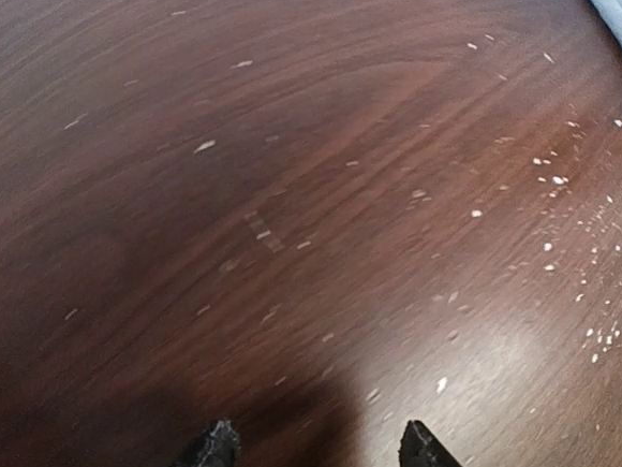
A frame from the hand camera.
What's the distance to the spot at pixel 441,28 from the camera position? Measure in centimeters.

18.0 cm

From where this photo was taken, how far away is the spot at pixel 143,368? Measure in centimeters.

11.2 cm

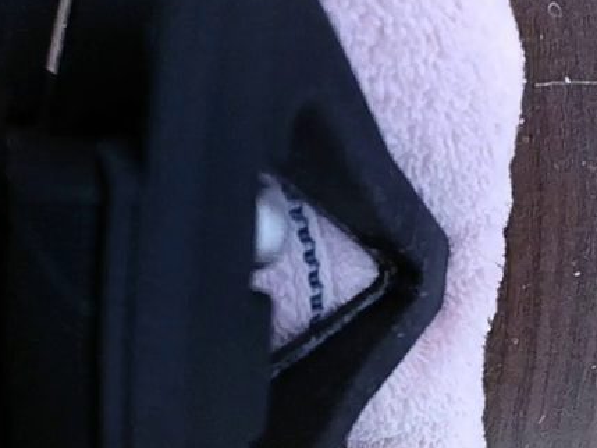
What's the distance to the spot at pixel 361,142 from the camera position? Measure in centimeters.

6.1 cm

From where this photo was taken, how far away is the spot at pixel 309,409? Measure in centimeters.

6.4 cm

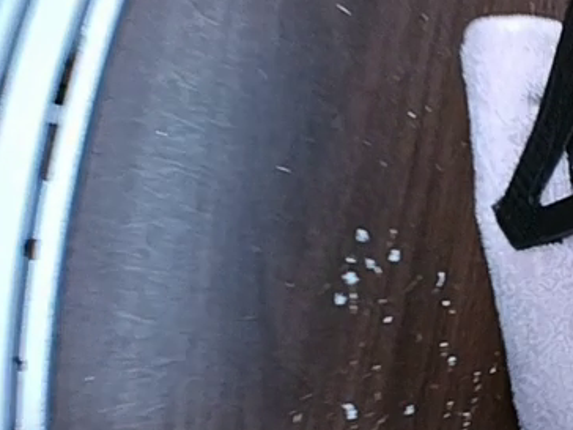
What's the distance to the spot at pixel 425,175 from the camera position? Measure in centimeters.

18.3 cm

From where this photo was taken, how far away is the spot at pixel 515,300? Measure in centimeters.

16.5 cm

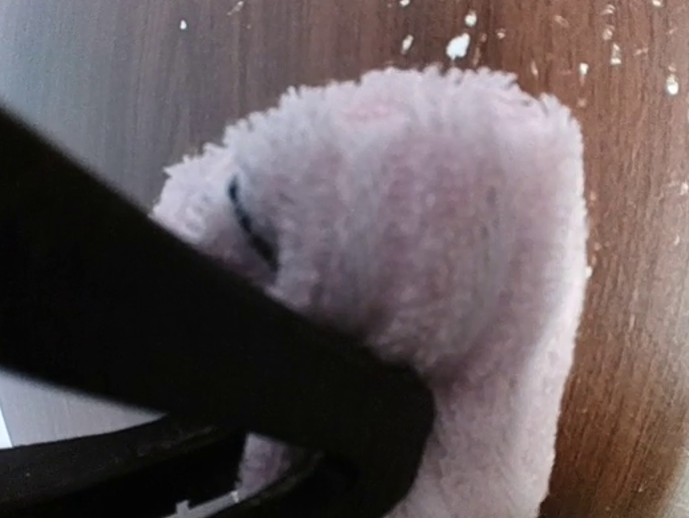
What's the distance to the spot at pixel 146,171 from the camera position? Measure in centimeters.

14.0 cm

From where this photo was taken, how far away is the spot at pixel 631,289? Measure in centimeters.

6.8 cm

